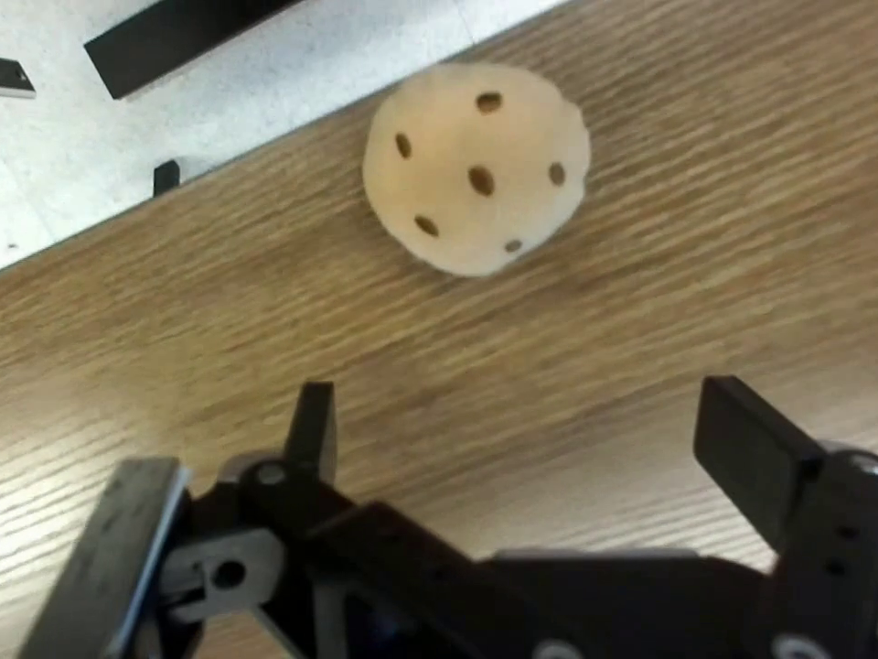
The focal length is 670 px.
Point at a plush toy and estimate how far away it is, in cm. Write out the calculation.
Pixel: (477, 145)
Edges: (397, 239), (552, 84)
Size in the image = sqrt((552 - 397)^2 + (239 - 84)^2) = 219 px
True size: about 5.5 cm
Distance = focal length * true size / size in the image = 670 * 5.5 / 219 = 16.8 cm
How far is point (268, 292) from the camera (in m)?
0.209
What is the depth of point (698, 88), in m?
0.185
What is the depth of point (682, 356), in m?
0.212
